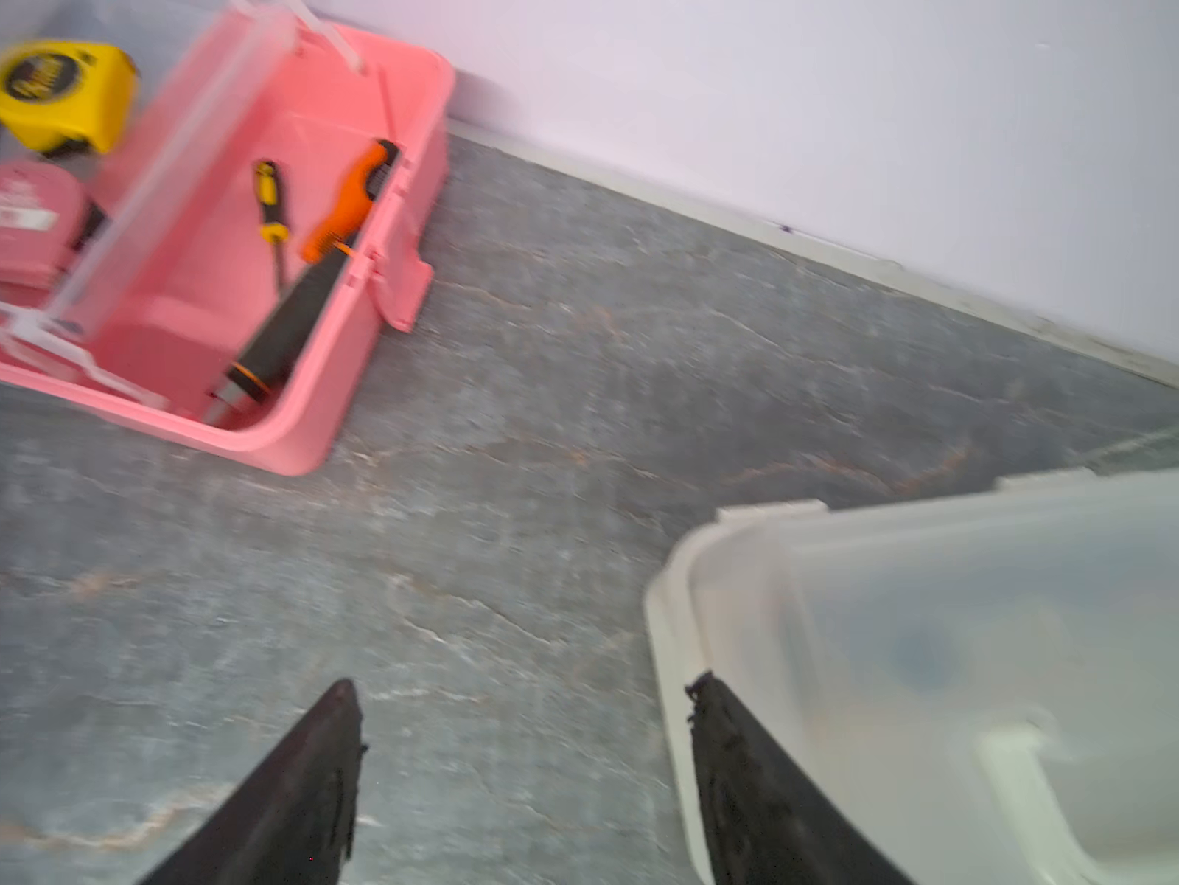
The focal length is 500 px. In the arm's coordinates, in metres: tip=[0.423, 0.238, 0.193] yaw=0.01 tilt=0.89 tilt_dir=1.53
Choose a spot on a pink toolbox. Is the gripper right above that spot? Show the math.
Pink toolbox: at (177, 308)
Where the gripper would land: (499, 691)
Error right in the picture ≈ -0.215 m
Error up in the picture ≈ 0.207 m
Picture right, in the arm's axes = (cos(yaw), sin(yaw)) = (cos(0.01), sin(0.01)) = (1.000, 0.010)
Picture up, in the arm's axes = (-sin(yaw), cos(yaw)) = (-0.010, 1.000)
Move = error right * picture right + error up * picture up = -0.215 * (1.000, 0.010) + 0.207 * (-0.010, 1.000) = (-0.217, 0.205) m
Goal = tip + move = (0.423, 0.238) + (-0.217, 0.205) = (0.206, 0.443) m
Length of the move = sqrt((-0.217)^2 + 0.205^2) = 0.299 m
Lined up (within 0.02 m)? 0.299 >= 0.02, so no
